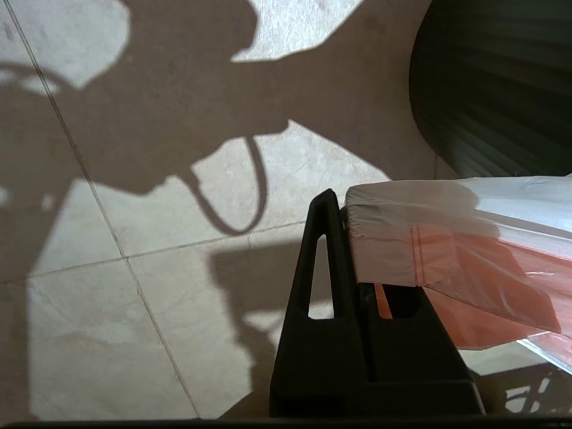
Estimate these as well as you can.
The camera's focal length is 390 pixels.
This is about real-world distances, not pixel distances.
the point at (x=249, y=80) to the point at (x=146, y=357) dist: 315 millimetres
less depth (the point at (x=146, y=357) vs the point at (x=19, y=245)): the point at (x=19, y=245)
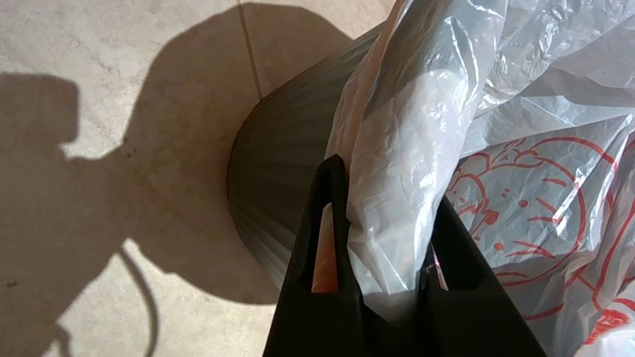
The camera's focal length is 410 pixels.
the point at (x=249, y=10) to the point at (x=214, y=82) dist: 74 millimetres
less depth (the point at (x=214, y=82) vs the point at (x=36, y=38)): the point at (x=36, y=38)
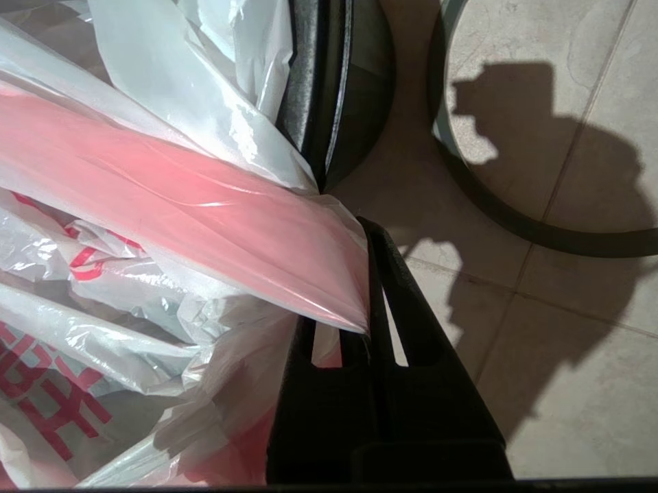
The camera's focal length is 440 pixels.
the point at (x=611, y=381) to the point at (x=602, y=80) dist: 232 millimetres
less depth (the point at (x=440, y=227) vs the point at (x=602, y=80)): the point at (x=602, y=80)
